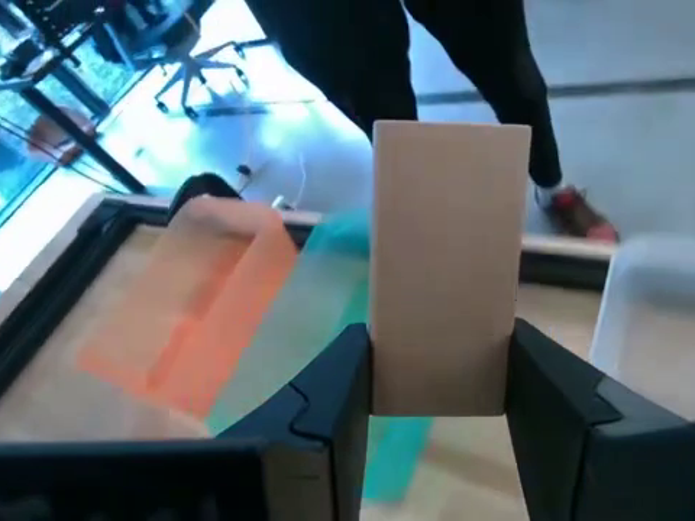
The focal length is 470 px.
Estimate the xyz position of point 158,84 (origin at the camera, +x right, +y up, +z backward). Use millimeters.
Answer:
(-1354, 1271, -3502)

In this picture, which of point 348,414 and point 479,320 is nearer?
point 348,414

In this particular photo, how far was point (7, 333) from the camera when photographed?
61.7 cm

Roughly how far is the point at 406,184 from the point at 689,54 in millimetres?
2000

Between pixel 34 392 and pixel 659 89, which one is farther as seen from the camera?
pixel 659 89

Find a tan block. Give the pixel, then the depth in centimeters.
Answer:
[449,261], 9.5 centimeters

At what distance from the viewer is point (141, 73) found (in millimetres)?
3543

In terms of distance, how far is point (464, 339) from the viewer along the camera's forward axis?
0.315 feet

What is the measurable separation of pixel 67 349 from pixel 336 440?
599mm

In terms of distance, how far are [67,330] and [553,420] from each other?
25.24 inches

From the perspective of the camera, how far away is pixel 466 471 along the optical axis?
11.22 inches

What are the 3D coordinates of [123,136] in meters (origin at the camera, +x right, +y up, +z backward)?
(-1.554, 0.866, -3.412)

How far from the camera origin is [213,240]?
20.66 inches

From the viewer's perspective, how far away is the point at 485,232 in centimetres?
9.3

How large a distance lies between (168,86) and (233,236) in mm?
3370

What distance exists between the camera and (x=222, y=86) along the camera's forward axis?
3194 mm

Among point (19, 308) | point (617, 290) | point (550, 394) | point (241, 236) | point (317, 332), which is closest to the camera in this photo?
point (550, 394)

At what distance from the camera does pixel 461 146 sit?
0.091 metres
